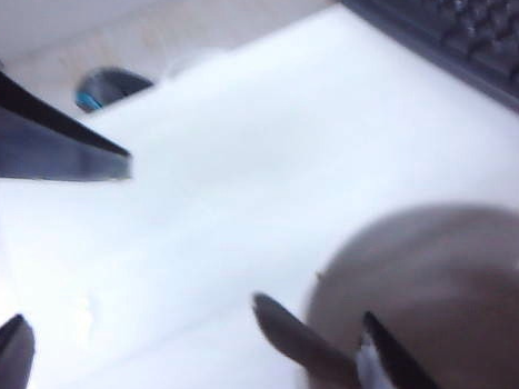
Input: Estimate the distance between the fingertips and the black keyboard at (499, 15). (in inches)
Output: Approximately 13.9 inches
